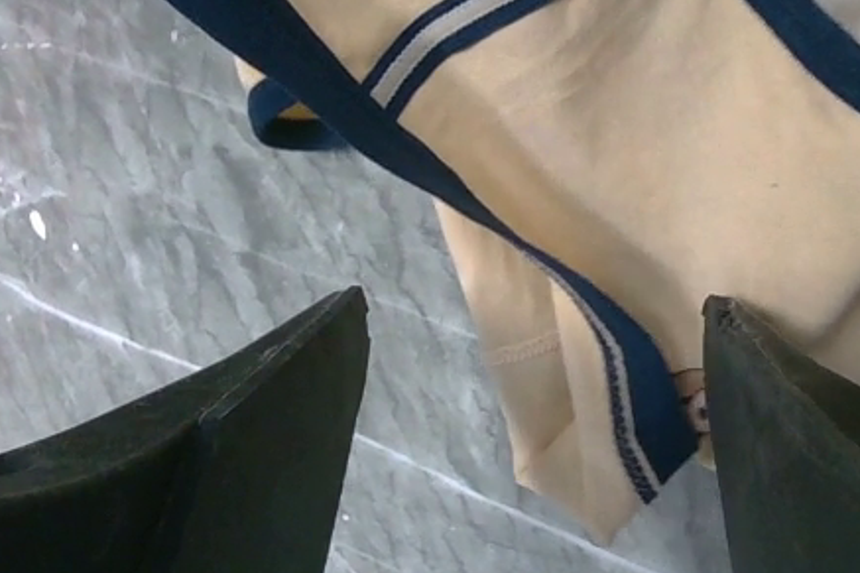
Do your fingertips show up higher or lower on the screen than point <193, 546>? Higher.
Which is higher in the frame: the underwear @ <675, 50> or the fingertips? The underwear @ <675, 50>.
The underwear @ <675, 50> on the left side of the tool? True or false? False.
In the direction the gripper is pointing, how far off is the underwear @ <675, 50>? 3.1 cm.
